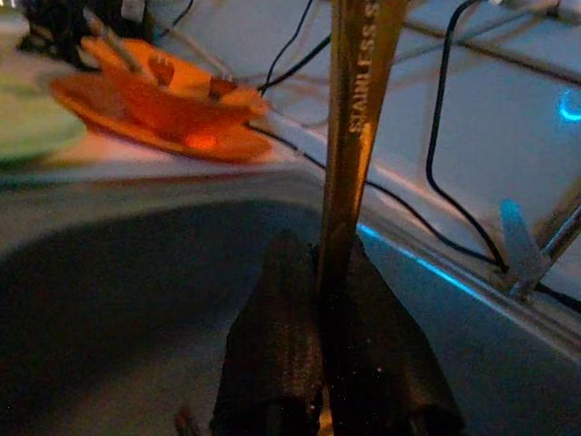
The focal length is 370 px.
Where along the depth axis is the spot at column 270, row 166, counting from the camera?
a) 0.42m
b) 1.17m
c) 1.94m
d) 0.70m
a) 0.42m
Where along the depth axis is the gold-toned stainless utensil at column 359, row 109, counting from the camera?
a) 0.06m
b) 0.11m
a) 0.06m
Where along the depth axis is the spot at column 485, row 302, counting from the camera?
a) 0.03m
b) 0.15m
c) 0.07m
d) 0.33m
d) 0.33m
